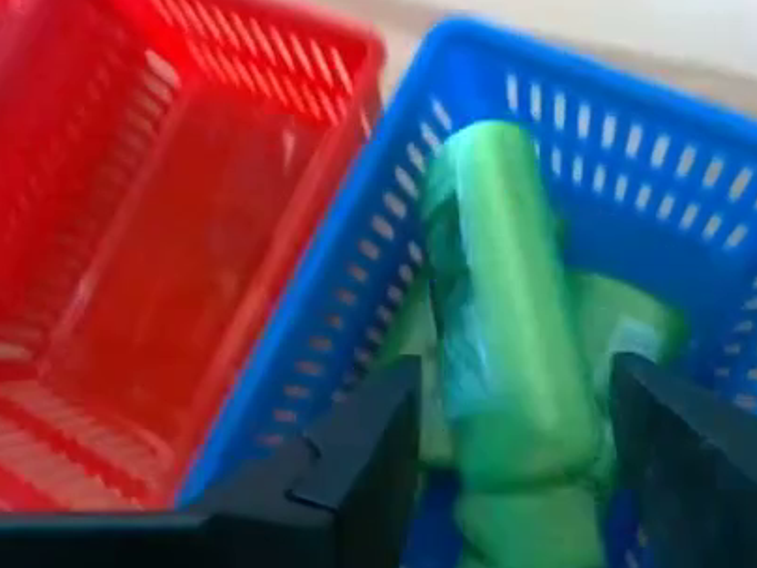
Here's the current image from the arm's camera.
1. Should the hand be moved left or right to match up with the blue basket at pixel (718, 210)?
Right for the blue basket at pixel (718, 210).
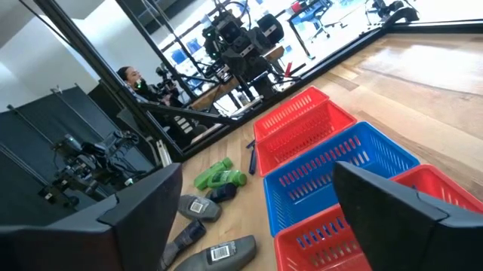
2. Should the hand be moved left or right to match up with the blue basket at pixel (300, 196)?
Right for the blue basket at pixel (300, 196).
